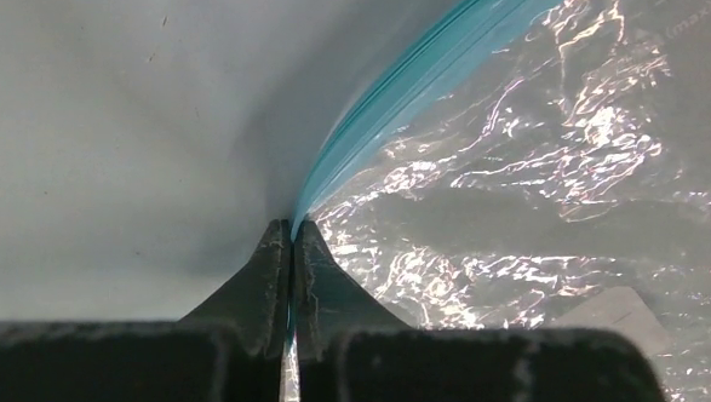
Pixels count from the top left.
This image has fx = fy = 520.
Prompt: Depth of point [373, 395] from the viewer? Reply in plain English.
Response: Point [373, 395] appears at a camera distance of 3.2cm.

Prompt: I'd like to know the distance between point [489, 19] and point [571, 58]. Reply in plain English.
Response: Going straight from point [489, 19] to point [571, 58] covers 2.4cm.

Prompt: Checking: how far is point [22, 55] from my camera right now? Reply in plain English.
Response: From the viewpoint of this photo, point [22, 55] is 11.6cm away.

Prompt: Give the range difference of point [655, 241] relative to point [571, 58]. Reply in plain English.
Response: The distance from the camera to point [655, 241] minus the distance to point [571, 58] comes out to 3.2cm.

